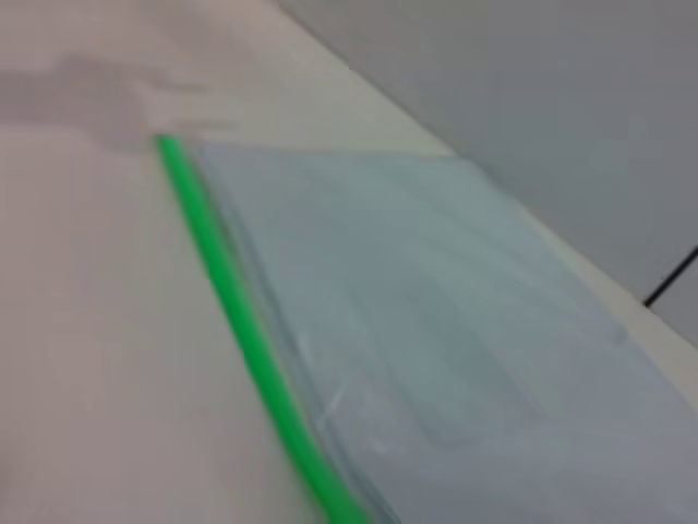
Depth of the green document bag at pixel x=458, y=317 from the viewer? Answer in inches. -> 14.2 inches
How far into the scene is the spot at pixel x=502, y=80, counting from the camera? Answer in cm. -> 45.2 centimetres
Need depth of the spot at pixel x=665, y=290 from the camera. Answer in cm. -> 42.2 centimetres
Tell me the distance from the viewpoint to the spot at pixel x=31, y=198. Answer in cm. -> 30.9 centimetres
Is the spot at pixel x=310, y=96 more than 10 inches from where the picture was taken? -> yes
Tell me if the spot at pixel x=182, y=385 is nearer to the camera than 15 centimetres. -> no
